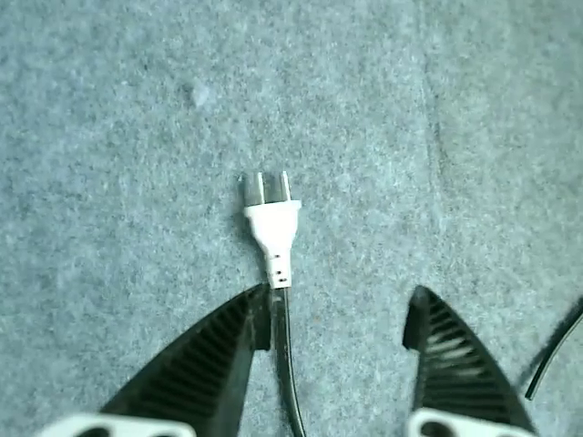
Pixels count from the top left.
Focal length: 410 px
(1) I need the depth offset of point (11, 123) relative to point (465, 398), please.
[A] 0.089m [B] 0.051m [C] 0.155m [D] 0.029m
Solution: A
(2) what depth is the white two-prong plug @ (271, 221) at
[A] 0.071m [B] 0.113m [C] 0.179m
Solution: C
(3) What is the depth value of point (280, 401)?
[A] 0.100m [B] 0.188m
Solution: B
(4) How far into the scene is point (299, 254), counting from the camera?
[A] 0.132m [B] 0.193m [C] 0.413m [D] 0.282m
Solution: B
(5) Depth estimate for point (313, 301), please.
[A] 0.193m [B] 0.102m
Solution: A
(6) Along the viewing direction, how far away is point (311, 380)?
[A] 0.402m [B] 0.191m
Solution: B
